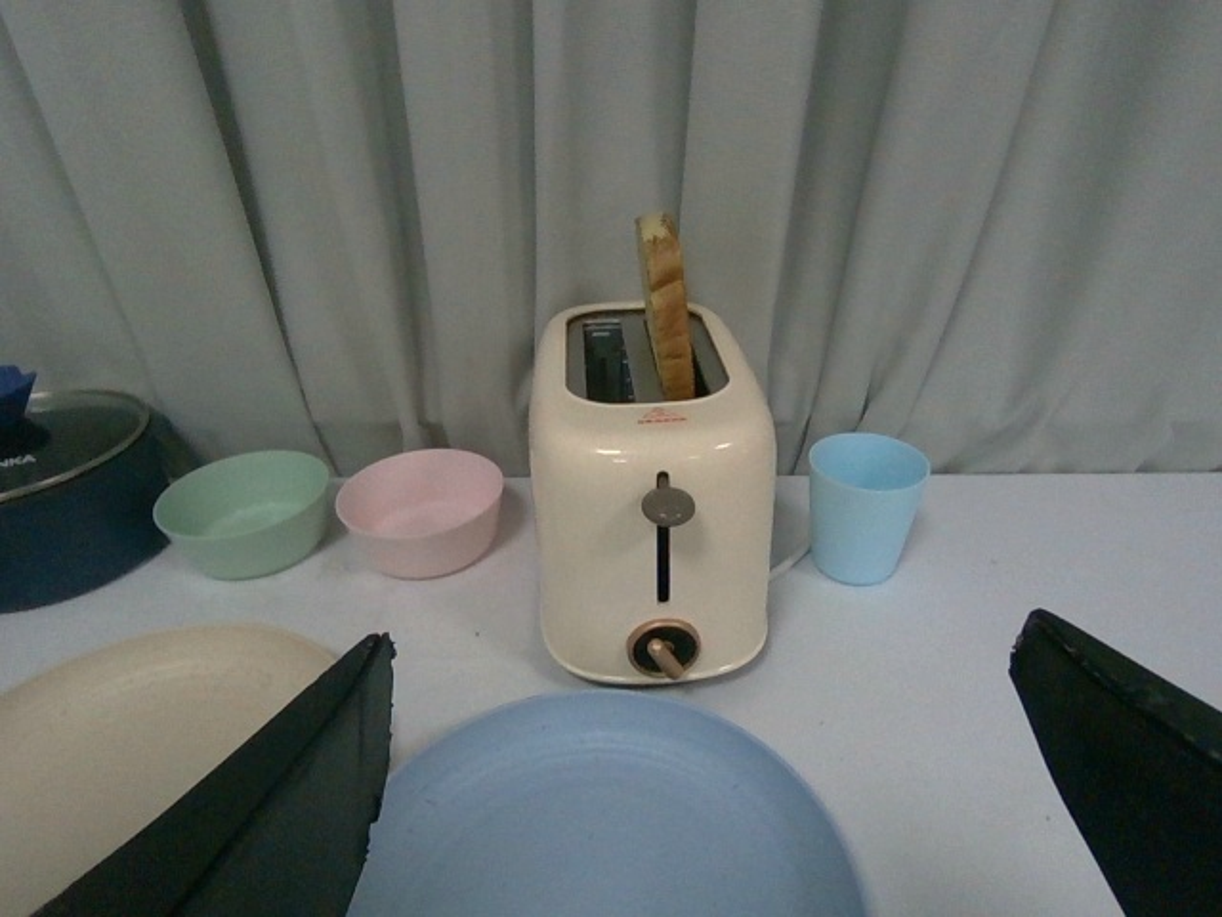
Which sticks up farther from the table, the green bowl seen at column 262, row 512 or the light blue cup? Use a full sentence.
Of the green bowl seen at column 262, row 512 and the light blue cup, the light blue cup is taller.
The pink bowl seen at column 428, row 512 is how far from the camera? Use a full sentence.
The pink bowl seen at column 428, row 512 has a depth from the camera of 584 millimeters.
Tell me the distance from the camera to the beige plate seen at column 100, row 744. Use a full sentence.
The picture puts the beige plate seen at column 100, row 744 at a depth of 399 millimeters.
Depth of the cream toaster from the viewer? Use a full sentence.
The z-distance from the camera to the cream toaster is 340 millimeters.
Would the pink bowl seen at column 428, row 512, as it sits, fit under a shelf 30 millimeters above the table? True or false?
False
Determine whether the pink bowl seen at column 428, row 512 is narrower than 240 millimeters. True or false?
True
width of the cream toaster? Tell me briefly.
In reality, the cream toaster is 120 millimeters wide.
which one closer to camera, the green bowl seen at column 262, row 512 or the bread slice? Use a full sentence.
Weighing the green bowl seen at column 262, row 512 against the bread slice for camera distance, the nearer is the bread slice.
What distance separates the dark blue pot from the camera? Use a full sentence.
The camera sees the dark blue pot at a depth of 489 millimeters.
